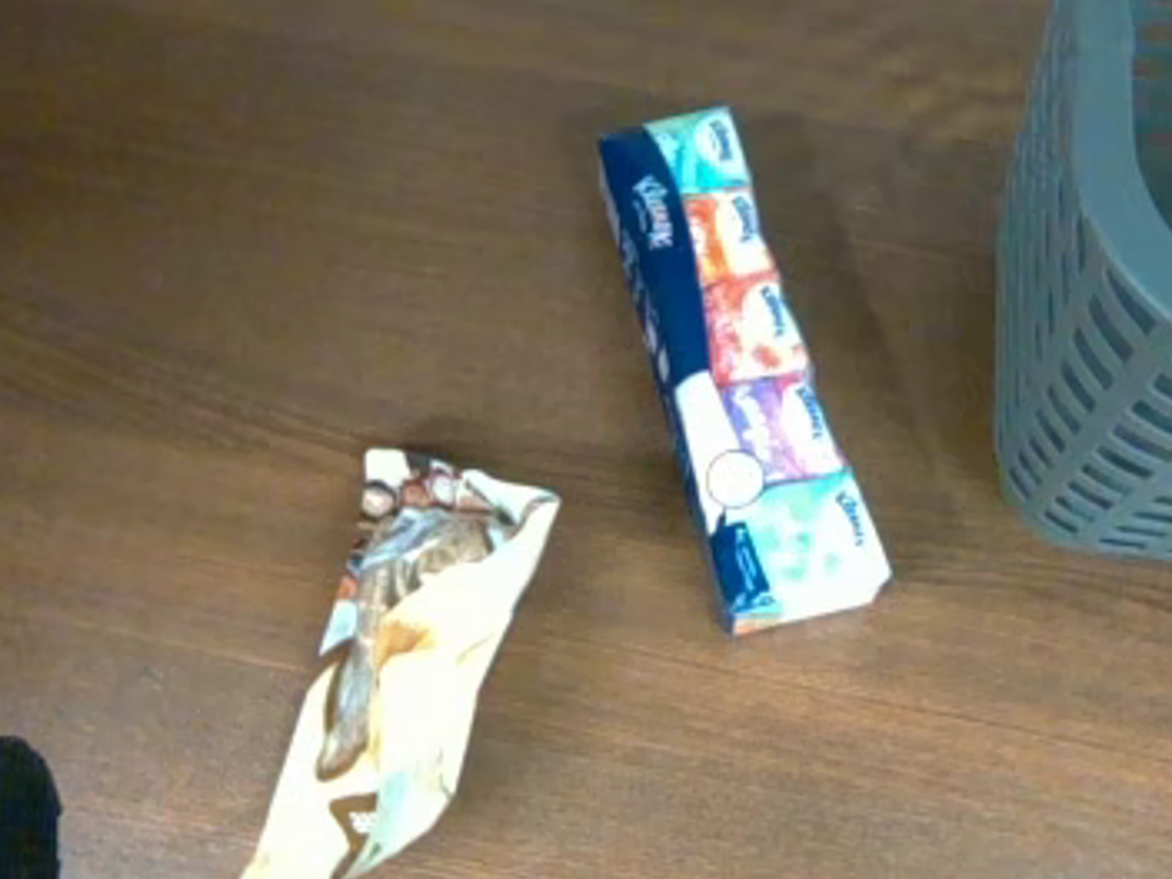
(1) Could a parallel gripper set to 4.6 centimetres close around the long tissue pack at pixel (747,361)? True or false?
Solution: False
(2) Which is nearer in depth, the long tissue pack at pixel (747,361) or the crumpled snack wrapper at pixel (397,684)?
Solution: crumpled snack wrapper
